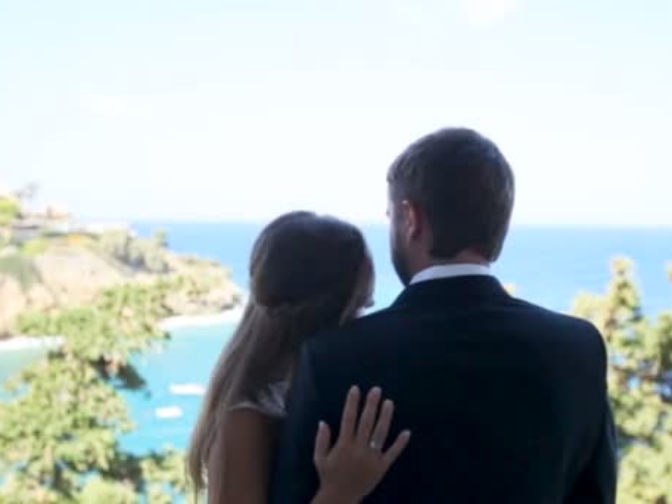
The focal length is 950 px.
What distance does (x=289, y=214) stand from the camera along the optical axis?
98 centimetres

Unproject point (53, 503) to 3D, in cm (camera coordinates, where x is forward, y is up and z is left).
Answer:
(368, -98, 110)

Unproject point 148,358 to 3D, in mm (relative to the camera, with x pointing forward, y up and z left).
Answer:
(3897, -440, 773)

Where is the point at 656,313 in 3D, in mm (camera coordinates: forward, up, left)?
(3440, -222, -1166)

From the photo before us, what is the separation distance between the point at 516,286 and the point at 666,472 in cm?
94

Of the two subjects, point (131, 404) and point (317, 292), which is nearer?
point (317, 292)

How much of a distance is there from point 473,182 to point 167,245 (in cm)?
346

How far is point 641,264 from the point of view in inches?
137

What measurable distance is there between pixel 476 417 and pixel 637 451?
2.79 meters

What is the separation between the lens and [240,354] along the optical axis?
96 centimetres

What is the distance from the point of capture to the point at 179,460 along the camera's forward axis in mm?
3826

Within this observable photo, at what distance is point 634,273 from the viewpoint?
3411mm

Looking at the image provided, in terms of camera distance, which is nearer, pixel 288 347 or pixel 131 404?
pixel 288 347

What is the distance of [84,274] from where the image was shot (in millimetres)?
4433

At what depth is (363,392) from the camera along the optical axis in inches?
32.0

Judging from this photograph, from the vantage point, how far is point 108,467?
3815 millimetres

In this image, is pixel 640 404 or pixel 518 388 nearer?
pixel 518 388

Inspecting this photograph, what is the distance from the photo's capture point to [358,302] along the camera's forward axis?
0.96m

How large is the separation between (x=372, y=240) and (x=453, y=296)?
0.22 metres

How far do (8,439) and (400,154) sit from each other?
3.35 metres

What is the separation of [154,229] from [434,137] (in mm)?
3394
